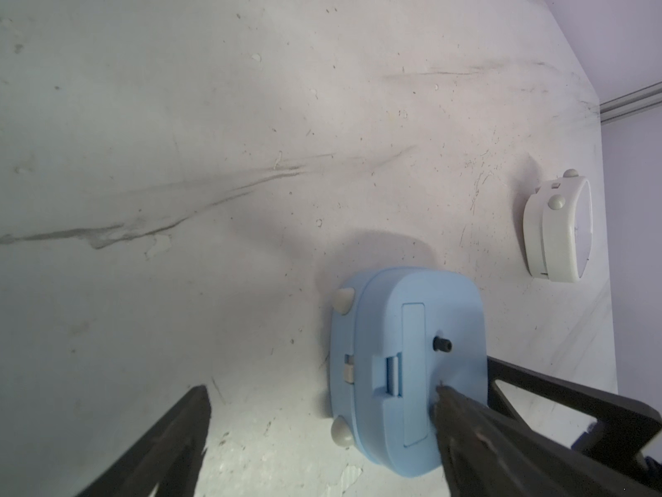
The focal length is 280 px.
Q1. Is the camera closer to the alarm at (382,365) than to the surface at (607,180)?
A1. yes

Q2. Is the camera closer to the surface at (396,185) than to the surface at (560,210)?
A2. yes

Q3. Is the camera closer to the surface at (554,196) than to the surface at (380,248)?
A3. no

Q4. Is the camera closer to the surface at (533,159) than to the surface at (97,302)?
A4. no

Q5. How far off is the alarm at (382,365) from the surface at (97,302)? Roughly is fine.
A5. 11 centimetres

